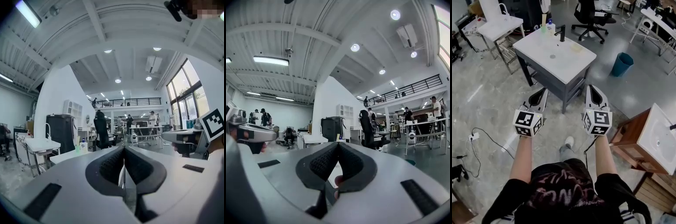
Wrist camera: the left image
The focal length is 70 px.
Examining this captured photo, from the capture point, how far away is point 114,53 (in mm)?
4102

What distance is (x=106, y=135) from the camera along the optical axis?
1458 mm

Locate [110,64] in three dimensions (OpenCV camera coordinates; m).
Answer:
(-0.204, -4.376, 5.422)

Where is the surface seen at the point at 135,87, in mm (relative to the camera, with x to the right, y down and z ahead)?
(2513, -2704, 6637)

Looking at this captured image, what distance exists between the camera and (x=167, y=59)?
3.109 metres

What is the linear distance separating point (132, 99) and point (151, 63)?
385.4 centimetres

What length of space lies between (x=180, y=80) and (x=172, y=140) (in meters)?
5.749

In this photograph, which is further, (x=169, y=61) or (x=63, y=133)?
(x=169, y=61)

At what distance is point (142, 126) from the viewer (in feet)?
8.400

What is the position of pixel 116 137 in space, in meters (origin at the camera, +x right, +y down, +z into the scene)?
(0.096, 0.619, 1.547)

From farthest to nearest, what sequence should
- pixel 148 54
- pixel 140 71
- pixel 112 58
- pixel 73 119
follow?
pixel 140 71
pixel 112 58
pixel 148 54
pixel 73 119

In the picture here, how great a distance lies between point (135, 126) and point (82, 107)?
123.05 inches

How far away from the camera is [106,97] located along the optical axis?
8.890 metres

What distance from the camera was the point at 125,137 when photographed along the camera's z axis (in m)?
4.648

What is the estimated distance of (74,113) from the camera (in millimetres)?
3199

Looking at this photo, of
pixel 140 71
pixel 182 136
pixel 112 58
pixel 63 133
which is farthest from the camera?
pixel 140 71

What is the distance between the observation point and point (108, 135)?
1468 mm

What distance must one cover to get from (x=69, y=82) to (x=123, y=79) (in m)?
5.668

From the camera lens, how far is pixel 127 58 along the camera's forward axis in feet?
14.674

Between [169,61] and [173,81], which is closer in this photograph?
[169,61]

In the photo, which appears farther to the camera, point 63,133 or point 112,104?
point 112,104

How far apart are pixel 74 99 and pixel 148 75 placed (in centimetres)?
678.5

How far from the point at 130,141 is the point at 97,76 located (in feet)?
23.556
